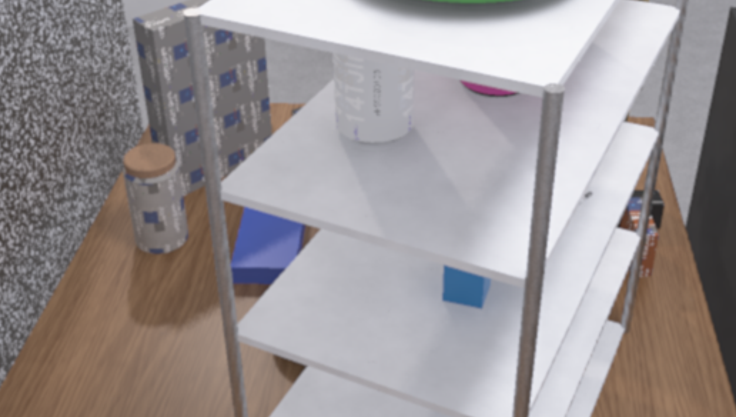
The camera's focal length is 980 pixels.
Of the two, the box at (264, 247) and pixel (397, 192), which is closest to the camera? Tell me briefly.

Pixel (397, 192) is the nearer one.

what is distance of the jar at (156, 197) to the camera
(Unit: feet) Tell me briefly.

Approximately 4.4 feet.

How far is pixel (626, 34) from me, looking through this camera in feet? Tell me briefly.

Depth: 3.1 feet.

